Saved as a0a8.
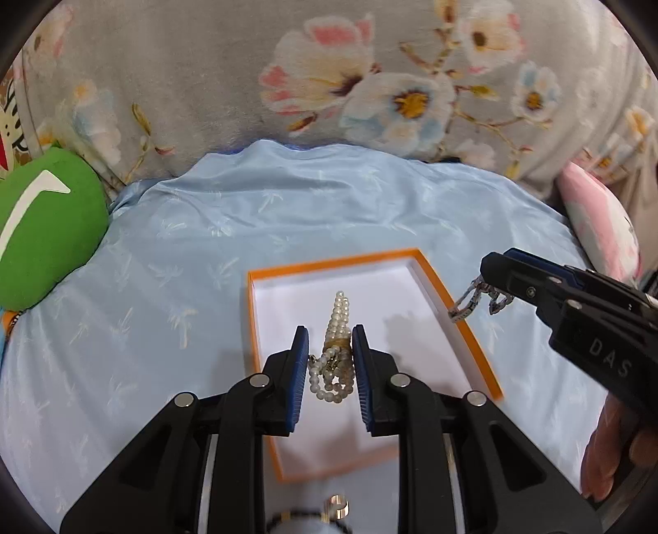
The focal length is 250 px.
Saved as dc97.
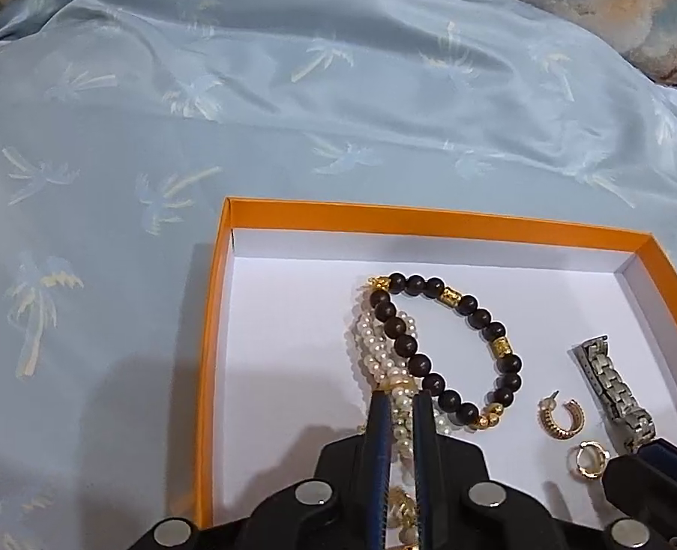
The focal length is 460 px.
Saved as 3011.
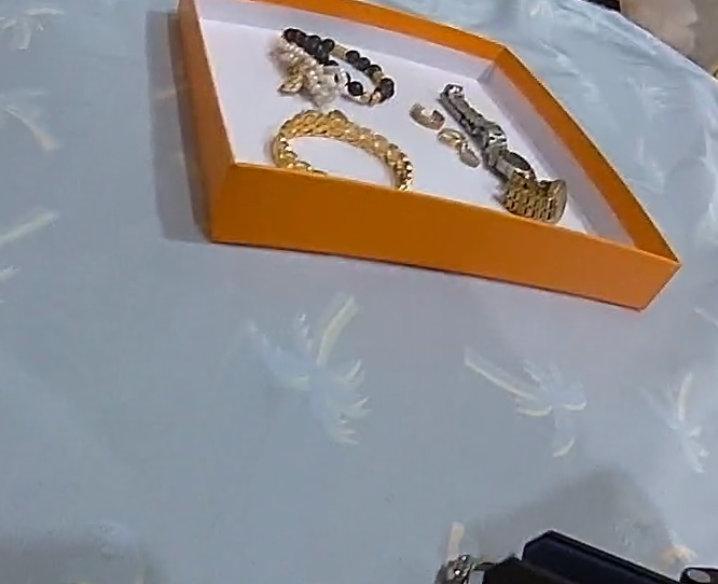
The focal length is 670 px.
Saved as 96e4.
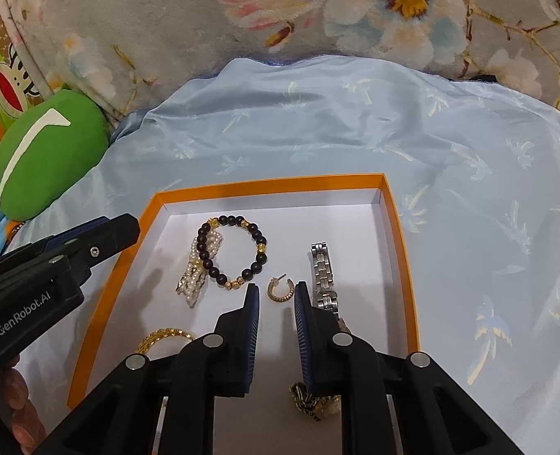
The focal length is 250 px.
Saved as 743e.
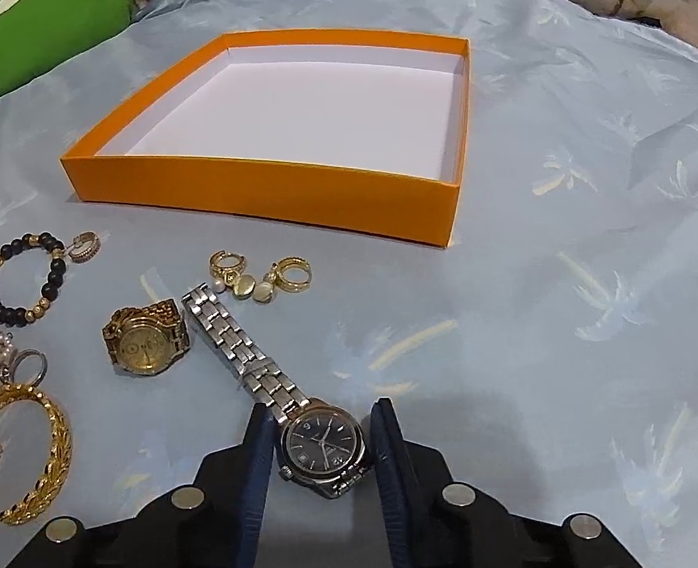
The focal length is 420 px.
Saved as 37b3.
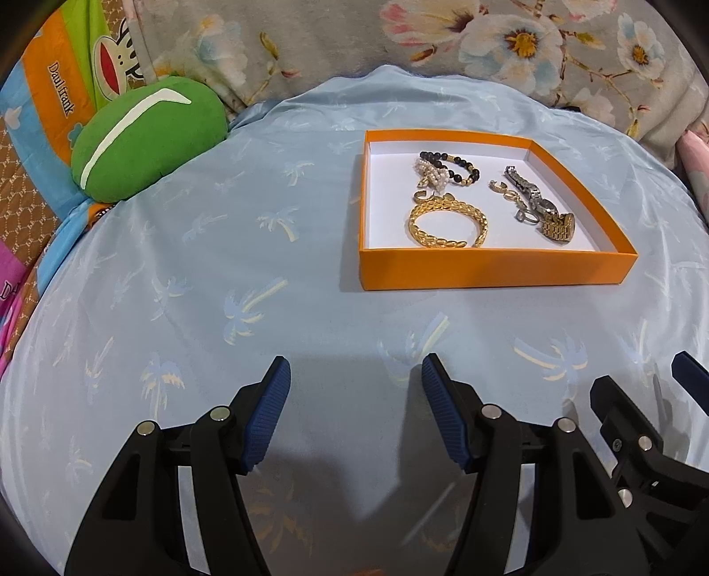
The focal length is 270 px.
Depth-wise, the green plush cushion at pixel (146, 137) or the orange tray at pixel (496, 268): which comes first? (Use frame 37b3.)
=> The orange tray, by the look of it.
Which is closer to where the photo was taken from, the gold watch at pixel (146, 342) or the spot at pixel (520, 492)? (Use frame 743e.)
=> It's the spot at pixel (520, 492).
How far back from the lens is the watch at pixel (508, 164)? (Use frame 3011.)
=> Looks like 326 mm.
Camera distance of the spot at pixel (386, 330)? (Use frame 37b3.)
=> 141 mm or so.
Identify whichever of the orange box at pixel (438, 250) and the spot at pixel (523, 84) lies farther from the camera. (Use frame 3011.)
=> The spot at pixel (523, 84).
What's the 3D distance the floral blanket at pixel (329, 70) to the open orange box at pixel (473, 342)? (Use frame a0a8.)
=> Close to 415 mm.
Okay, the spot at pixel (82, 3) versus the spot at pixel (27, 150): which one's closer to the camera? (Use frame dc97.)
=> I'd say the spot at pixel (27, 150).
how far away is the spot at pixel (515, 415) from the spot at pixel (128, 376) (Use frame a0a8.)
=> About 410 mm, straight-line.
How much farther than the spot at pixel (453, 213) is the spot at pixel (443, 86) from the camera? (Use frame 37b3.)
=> by 136 mm
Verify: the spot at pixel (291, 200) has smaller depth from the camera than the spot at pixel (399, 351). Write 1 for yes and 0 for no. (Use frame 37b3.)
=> 0
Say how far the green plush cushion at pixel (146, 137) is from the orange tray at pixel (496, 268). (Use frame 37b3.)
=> That's roughly 561 mm.
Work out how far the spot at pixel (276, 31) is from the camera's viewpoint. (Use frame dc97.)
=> Maybe 285 mm.
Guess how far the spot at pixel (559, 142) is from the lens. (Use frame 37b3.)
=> That's 275 mm.
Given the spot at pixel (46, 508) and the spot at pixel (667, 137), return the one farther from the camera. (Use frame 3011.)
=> It would be the spot at pixel (667, 137).
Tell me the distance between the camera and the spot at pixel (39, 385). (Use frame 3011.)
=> 151 mm from the camera.
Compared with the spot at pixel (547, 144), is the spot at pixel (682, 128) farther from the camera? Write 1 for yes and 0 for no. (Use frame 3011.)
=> 1
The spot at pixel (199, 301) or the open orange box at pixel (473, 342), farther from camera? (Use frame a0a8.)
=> The spot at pixel (199, 301) lies farther out.
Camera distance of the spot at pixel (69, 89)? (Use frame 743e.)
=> Somewhere near 360 mm.
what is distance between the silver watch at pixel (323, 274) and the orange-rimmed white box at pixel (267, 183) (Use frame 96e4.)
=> ~86 mm
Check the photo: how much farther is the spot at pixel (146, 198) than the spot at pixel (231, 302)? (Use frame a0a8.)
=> It's 114 mm farther away.
